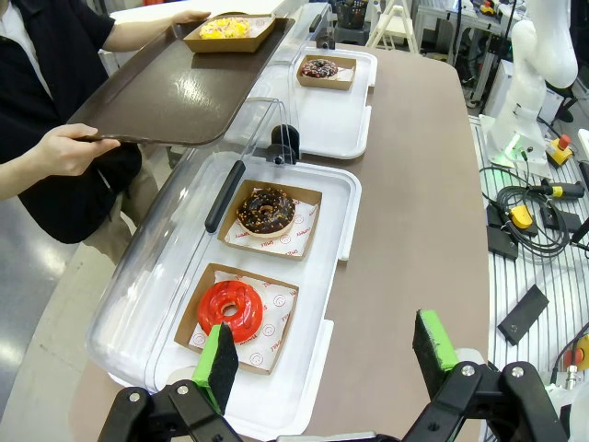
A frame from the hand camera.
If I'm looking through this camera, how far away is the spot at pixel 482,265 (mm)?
504 millimetres
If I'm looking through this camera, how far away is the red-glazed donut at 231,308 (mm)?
453 millimetres
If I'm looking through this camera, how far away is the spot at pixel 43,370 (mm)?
1185 millimetres
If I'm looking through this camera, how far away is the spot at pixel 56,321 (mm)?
1336 millimetres
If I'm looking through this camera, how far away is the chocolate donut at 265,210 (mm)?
537 millimetres
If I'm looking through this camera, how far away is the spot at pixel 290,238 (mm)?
538 millimetres
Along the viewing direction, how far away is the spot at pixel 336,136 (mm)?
677 millimetres
